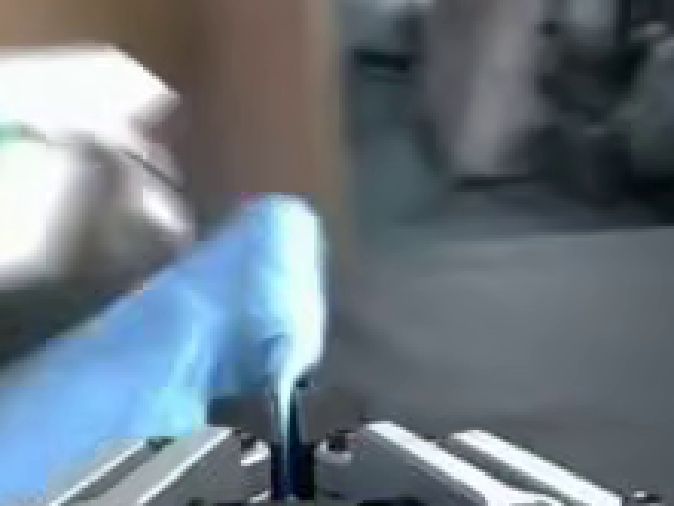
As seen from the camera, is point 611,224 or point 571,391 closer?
point 571,391

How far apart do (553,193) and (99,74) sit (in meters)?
1.762

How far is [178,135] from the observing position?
81.64 inches

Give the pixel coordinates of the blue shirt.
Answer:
(135, 370)

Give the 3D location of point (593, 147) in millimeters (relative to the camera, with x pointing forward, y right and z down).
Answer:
(2629, 651, -275)

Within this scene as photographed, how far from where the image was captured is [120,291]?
2.084 feet

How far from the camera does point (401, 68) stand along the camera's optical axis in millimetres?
3757

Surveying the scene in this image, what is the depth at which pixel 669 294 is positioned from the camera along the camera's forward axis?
0.602 metres

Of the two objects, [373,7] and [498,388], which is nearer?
[498,388]

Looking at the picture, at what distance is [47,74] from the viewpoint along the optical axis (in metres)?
1.112

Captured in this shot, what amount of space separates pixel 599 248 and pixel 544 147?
2.137 metres

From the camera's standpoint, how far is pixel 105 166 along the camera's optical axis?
92.5cm

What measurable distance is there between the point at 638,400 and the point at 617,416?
0.056 ft

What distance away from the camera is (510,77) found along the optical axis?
8.622ft

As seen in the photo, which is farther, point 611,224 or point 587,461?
point 611,224

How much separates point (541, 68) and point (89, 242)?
2018 millimetres

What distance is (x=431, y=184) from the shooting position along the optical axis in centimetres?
281.9

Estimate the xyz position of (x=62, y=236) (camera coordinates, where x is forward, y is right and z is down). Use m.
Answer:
(0.767, -0.215, -0.013)
